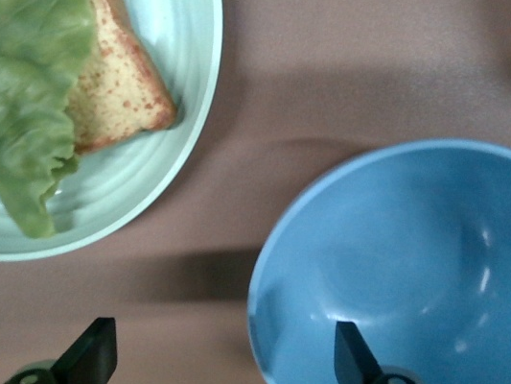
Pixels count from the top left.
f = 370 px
What's the hand-relative offset to the blue bowl at x=420, y=243, in centimeters? Digits only. Positive means right and down and forward.

(9.7, -3.8, 2.7)

How far are the fingers' ends from the green plate at x=174, y=8, in centimeters? Digits only.

14.6

